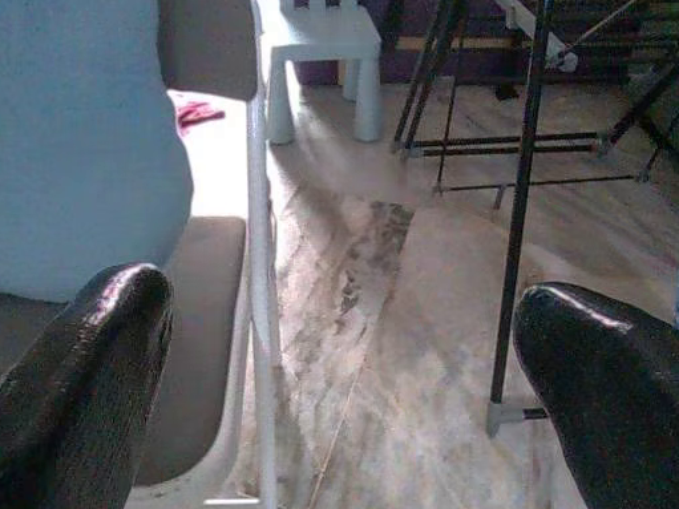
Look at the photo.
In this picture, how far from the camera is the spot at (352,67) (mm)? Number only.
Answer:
1459
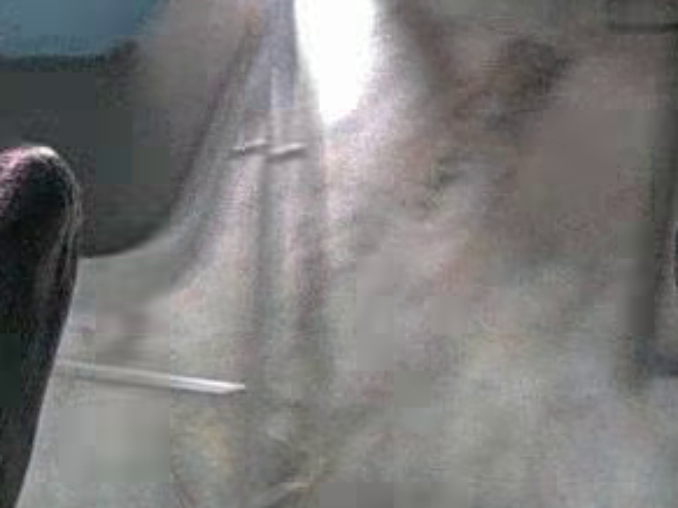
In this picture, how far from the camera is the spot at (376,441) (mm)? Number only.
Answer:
906
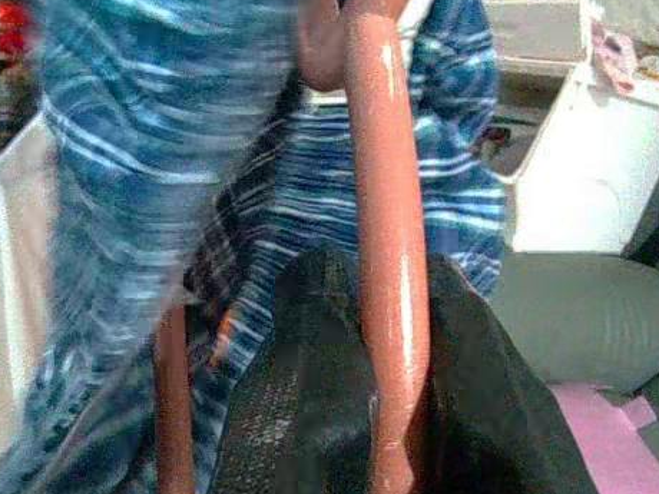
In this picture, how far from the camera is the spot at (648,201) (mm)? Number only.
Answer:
992
